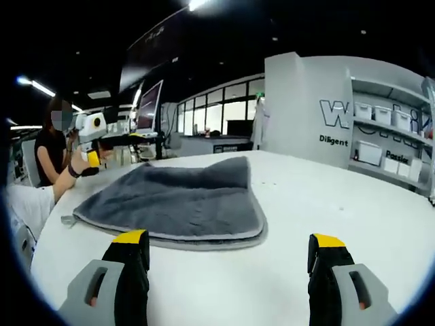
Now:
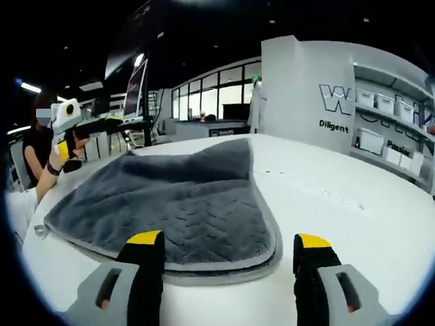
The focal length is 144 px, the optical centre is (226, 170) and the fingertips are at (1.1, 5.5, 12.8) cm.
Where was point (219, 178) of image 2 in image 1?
[224, 186]
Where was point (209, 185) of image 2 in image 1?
[217, 190]
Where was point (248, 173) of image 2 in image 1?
[246, 184]
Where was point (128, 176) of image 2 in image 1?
[150, 183]
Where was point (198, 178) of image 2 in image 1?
[208, 186]
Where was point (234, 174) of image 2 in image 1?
[235, 184]
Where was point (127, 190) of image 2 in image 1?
[152, 193]
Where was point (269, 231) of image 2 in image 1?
[259, 221]
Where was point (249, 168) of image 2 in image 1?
[247, 180]
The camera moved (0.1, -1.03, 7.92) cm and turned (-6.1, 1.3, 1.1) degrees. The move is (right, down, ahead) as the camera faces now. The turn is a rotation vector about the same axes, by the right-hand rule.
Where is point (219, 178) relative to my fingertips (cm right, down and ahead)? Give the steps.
Same point in image 1: (224, 186)
Lens distortion: small
Corrected for the turn = (224, 186) rotated by (6.1, -1.3, -1.1) degrees = (221, 171)
Disparity in y = 171 - 178 = -7 px, too small to triangulate
Depth ≈ 24.3 cm
Right of the camera ≈ -1.0 cm
Down from the camera ≈ 1.5 cm
From the fingertips = (right, down, depth) - fingertips = (-1.0, 1.5, 24.3) - (1.1, 5.5, 12.8) = (-2.1, -4.0, 11.5) cm
Between the fingers? no
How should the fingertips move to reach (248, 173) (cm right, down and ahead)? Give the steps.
Same point in image 1: (246, 184)
Lens distortion: small
Corrected for the turn = (246, 184) rotated by (6.1, -1.3, -1.1) degrees = (243, 168)
Disparity in x = 243 - 248 = -5 px, too small to triangulate
Depth ≈ 24.7 cm
Right of the camera ≈ 3.9 cm
Down from the camera ≈ 0.6 cm
From the fingertips = (right, down, depth) - fingertips = (3.9, 0.6, 24.7) - (1.1, 5.5, 12.8) = (2.8, -4.9, 11.9) cm
Between the fingers? no
